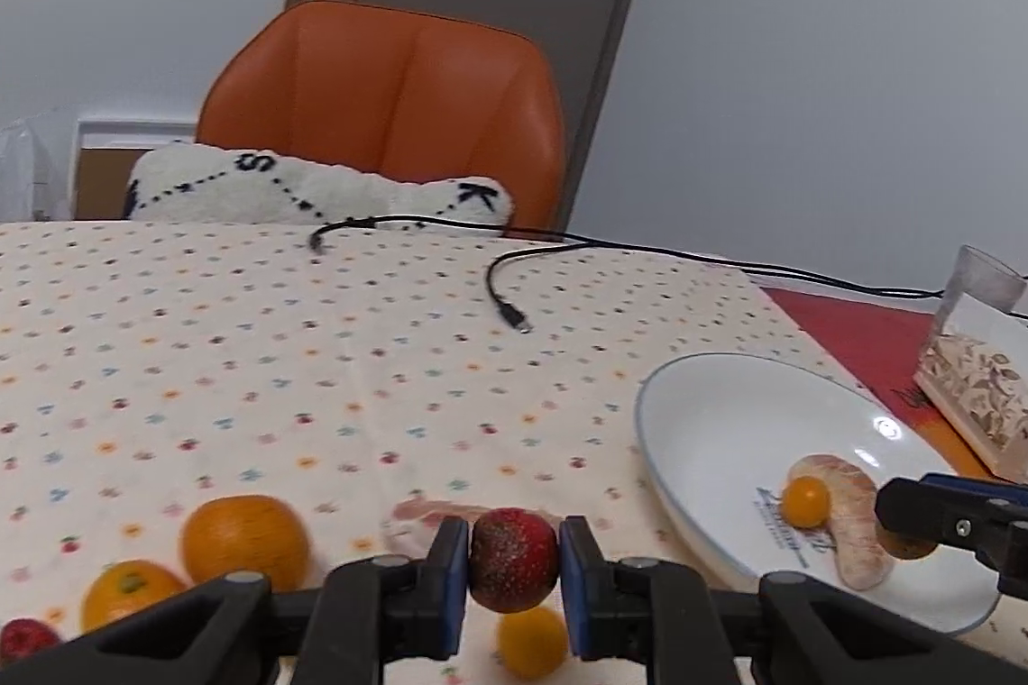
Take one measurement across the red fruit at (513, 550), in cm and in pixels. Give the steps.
Actual span ≈ 2.3 cm
Edge pixels: (513, 507), (513, 612)
Apparent span = 612 − 507 = 105 px
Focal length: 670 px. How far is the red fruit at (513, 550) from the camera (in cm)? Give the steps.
Depth = focal length × actual span ÷ apparent span = 670 × 2.3 ÷ 105 = 14.7 cm
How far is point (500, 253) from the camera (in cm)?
53.1
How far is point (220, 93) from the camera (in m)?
0.749
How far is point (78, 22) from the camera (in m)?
1.178
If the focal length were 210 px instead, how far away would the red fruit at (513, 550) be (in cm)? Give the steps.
Depth = focal length × actual span ÷ apparent span = 210 × 2.3 ÷ 105 = 4.6 cm
